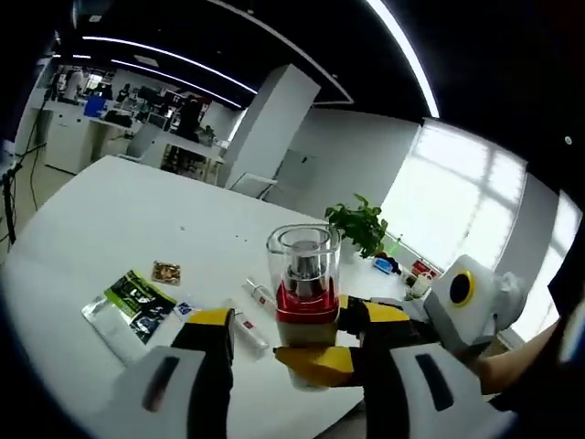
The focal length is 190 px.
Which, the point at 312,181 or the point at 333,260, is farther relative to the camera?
the point at 312,181

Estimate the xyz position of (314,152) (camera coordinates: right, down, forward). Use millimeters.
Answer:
(349, -1253, 3502)

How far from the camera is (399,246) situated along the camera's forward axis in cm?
217.6

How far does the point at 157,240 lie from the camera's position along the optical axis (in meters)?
0.40

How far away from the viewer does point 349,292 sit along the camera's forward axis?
26.62 inches

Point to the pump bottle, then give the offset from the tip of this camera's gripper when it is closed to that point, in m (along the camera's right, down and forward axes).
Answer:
[303,274], offset (0.006, -0.022, -0.030)

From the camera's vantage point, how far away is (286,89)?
2.54 metres

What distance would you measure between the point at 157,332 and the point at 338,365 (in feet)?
0.94

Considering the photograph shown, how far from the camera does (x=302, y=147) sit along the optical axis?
3.76 m

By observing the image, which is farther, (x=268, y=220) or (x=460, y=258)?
(x=268, y=220)

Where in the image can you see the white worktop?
[82,210]

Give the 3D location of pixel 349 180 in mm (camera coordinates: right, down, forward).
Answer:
(827, -588, 2888)

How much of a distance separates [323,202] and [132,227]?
2.93 metres

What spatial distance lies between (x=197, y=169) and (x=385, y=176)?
3.25 meters

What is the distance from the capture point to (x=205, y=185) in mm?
1017

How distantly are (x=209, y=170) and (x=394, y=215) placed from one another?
10.022 feet

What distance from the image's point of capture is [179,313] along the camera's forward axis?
0.875 ft

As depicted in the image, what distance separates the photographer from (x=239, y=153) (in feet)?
8.80

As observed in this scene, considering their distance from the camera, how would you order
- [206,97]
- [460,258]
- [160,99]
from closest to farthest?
[460,258]
[160,99]
[206,97]
